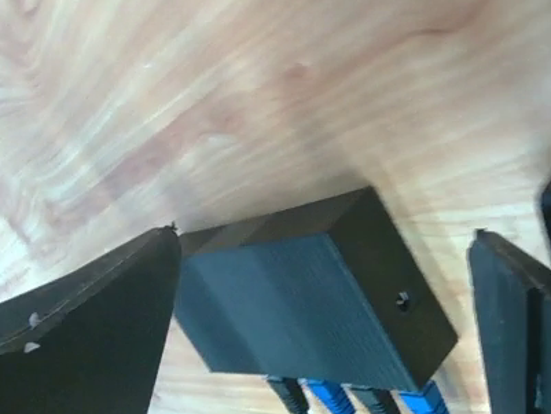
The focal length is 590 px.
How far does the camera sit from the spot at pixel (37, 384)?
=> 8.9 centimetres
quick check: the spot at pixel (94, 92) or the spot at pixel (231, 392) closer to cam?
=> The spot at pixel (94, 92)
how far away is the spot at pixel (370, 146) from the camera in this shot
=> 18.7 centimetres
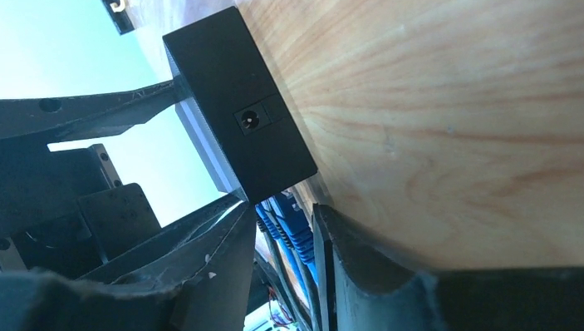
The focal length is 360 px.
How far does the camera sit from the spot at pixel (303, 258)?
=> 15.0 centimetres
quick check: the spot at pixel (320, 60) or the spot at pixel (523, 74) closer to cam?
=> The spot at pixel (523, 74)
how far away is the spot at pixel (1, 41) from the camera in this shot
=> 68.6 centimetres
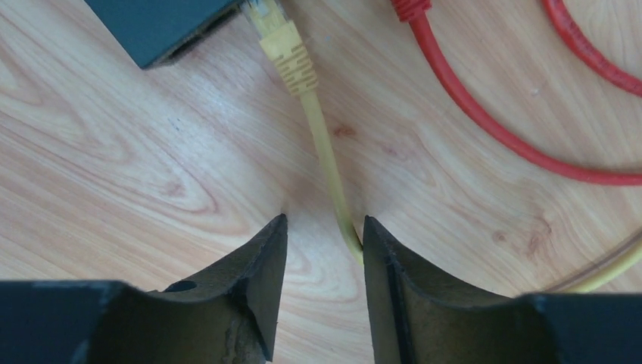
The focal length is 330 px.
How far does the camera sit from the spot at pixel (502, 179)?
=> 15.0 centimetres
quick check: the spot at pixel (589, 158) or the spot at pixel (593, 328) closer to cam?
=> The spot at pixel (593, 328)
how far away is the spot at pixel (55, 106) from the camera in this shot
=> 12.7 centimetres
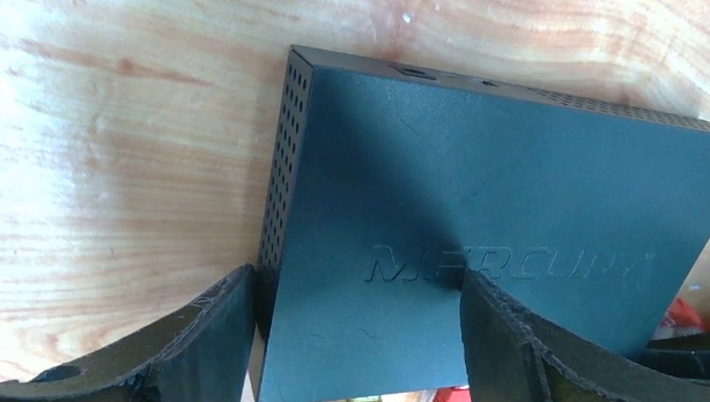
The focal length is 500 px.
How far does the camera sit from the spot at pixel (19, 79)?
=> 11.1 centimetres
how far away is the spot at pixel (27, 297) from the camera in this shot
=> 13.3 centimetres
